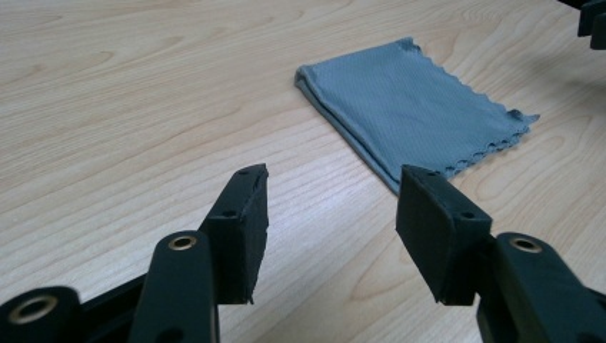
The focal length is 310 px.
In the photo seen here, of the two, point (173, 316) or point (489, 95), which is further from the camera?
point (489, 95)

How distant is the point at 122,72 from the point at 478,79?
0.27 meters

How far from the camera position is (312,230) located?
0.15m

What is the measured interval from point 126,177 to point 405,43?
0.776ft

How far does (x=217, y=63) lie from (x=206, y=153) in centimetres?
8.7

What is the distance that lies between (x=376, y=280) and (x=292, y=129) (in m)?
0.10

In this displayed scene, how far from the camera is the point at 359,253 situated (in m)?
0.14

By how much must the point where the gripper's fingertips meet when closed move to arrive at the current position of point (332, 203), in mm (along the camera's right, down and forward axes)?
(5, 9, 47)

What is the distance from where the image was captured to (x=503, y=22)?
1.110 ft

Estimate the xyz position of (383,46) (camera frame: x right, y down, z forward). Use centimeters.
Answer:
(6.7, -10.4, 25.6)

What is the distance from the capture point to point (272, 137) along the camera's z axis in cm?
18.5

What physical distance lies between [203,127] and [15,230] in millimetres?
97

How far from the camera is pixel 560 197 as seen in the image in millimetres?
183

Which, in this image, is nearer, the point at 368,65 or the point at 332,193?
the point at 332,193

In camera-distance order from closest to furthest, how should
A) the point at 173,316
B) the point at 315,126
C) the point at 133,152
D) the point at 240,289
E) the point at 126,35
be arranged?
1. the point at 173,316
2. the point at 240,289
3. the point at 133,152
4. the point at 315,126
5. the point at 126,35

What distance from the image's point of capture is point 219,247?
0.07 meters

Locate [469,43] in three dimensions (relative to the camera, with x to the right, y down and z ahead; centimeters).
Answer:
(15.9, -12.3, 29.5)

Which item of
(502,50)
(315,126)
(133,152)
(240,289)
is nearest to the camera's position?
(240,289)

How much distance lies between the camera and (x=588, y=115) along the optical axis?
0.793ft

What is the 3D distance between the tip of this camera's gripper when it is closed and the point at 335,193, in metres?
0.05

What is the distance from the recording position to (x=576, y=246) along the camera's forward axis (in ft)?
0.53

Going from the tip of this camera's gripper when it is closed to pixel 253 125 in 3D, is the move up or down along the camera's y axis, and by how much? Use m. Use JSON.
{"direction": "up", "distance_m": 0.036}

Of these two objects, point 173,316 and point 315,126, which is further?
point 315,126

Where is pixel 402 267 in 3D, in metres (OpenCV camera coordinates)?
(0.046, 0.044, 0.143)

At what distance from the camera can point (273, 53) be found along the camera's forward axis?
24.2cm

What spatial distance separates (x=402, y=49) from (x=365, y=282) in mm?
209

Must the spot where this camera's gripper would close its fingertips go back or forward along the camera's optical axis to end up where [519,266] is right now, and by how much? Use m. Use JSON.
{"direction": "back", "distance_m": 0.055}
